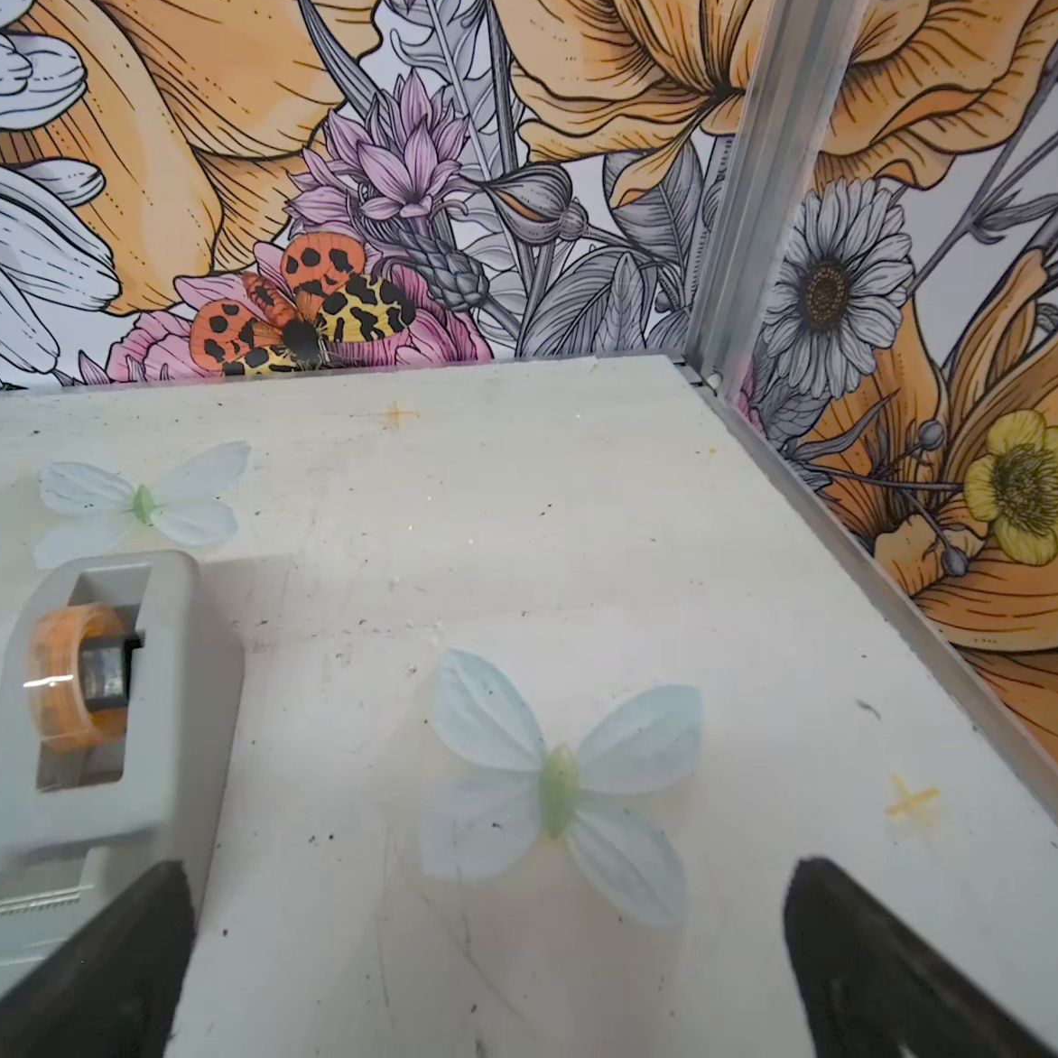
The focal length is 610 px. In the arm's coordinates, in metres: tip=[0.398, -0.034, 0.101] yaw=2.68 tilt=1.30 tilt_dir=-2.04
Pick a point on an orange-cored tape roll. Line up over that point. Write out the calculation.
Orange-cored tape roll: at (70, 728)
Where the gripper would land: (475, 1044)
Gap right in the image ≈ -0.114 m
Gap up in the image ≈ 0.059 m
Image right, in the arm's axes = (cos(yaw), sin(yaw)) = (cos(2.68), sin(2.68)) = (-0.895, 0.445)
Image up, in the arm's axes = (-sin(yaw), cos(yaw)) = (-0.445, -0.895)
Move = gap right × image right + gap up × image up = -0.114 × (-0.895, 0.445) + 0.059 × (-0.445, -0.895) = (0.076, -0.104) m
Goal = tip + move = (0.398, -0.034) + (0.076, -0.104) = (0.474, -0.138) m
Length of the move = √(0.076² + (-0.104)²) = 0.129 m
Lined up before moving (within 0.02 m)? 0.129 ≥ 0.02, so no
